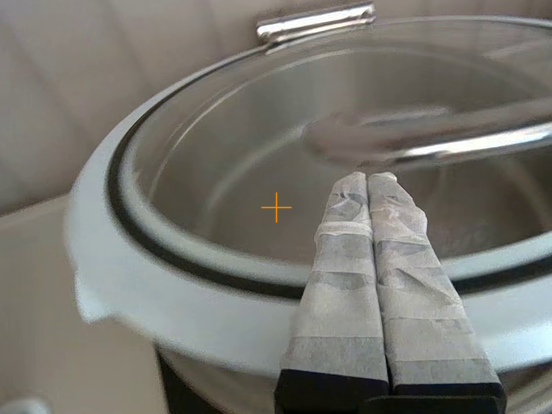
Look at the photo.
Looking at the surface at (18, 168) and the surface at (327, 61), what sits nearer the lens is the surface at (327, 61).
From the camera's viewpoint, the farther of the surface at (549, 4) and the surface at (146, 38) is the surface at (549, 4).
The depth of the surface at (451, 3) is 45 centimetres.
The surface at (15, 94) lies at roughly 41 centimetres from the camera.
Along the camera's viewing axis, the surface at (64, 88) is 41 centimetres out.
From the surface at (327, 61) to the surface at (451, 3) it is 19 centimetres.
